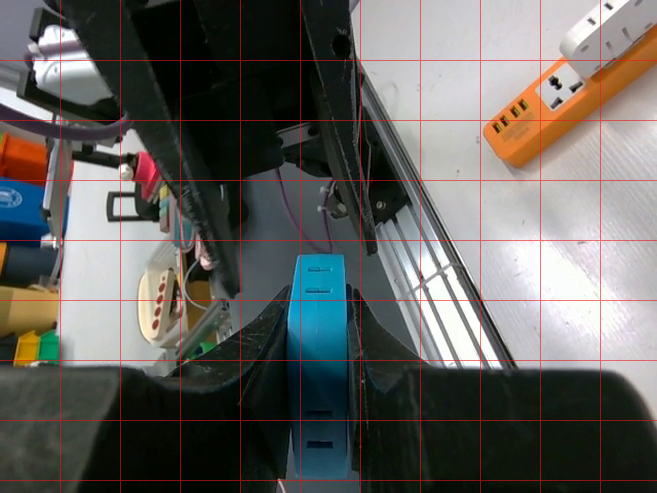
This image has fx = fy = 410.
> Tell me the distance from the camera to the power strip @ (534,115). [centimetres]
38.1 cm
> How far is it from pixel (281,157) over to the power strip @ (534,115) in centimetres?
28.7 cm
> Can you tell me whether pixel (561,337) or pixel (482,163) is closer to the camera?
pixel (561,337)
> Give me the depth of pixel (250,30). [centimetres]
16.4 cm
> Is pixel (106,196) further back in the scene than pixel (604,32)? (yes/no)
yes
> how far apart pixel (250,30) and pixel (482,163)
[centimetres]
34.9 cm
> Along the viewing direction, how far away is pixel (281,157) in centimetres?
20.9 cm
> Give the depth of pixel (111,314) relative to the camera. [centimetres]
172.7 cm
